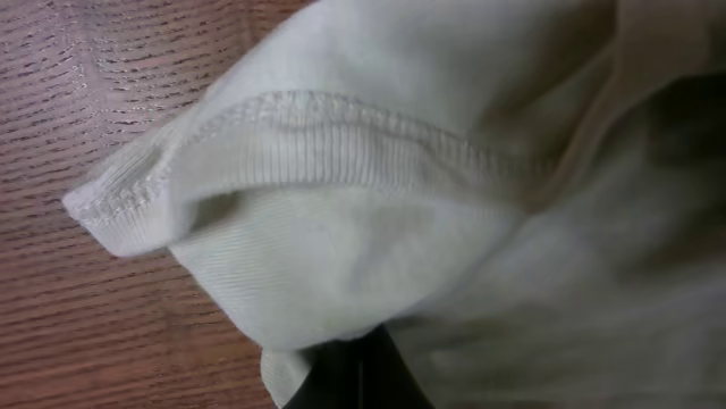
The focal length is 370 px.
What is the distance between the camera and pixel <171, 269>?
Around 9.4 cm.

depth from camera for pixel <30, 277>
That's 9.4 cm.

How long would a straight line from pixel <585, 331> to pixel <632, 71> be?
It's about 6.6 cm.

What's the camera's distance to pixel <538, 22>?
Depth: 7.9 cm.

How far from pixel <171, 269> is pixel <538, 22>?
That's roughly 10.4 cm.

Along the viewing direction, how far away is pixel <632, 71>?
Approximately 8.1 cm.

